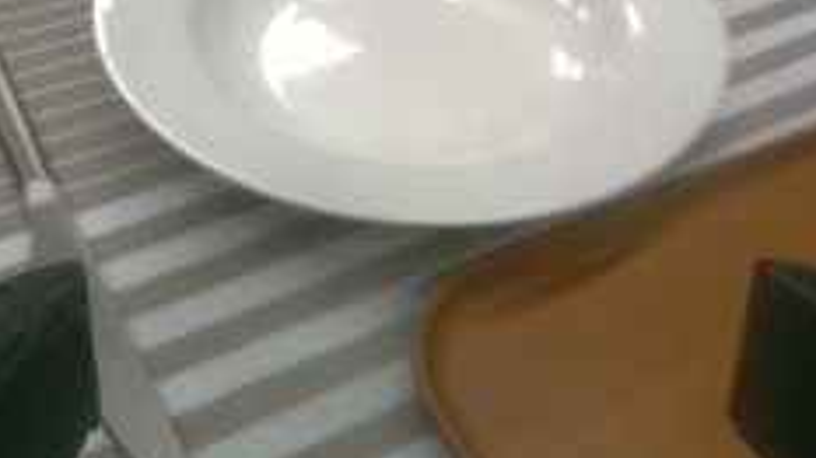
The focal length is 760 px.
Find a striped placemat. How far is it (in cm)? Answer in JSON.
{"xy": [271, 291], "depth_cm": 22.2}
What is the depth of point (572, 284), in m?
0.224
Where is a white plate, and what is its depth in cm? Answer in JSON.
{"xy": [415, 36], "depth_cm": 28.9}
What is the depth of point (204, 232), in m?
0.235
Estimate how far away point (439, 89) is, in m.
0.272
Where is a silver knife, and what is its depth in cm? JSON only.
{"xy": [134, 414], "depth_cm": 19.5}
